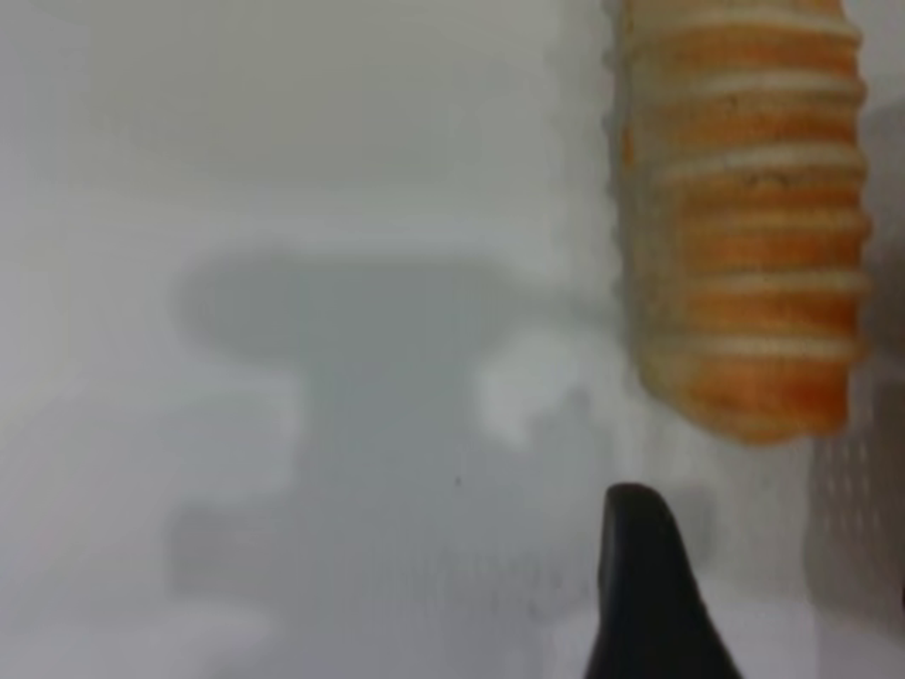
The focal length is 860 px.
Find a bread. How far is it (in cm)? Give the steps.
Location: (743, 241)
Opposite edges: (620, 222), (868, 222)
Size in pixels = 868 - 620 = 248 px
Actual size ~ 6.6 cm
Distance = focal length * actual size / size in pixels = 860 * 6.6 / 248 = 22.9 cm
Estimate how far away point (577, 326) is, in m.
0.255
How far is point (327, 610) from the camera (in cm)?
24.2
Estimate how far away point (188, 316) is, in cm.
24.0
